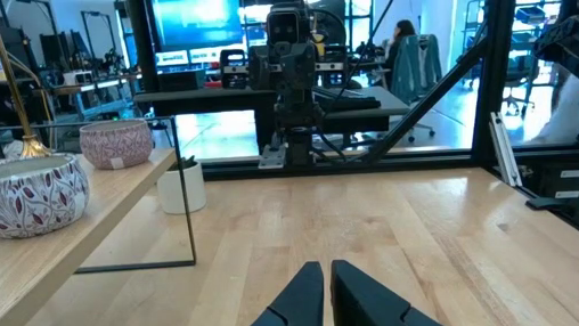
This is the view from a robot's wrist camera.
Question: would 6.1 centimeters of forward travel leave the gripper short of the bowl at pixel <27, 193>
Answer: Yes.

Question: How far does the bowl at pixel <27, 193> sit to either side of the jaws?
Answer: Left by 15.0 centimeters.

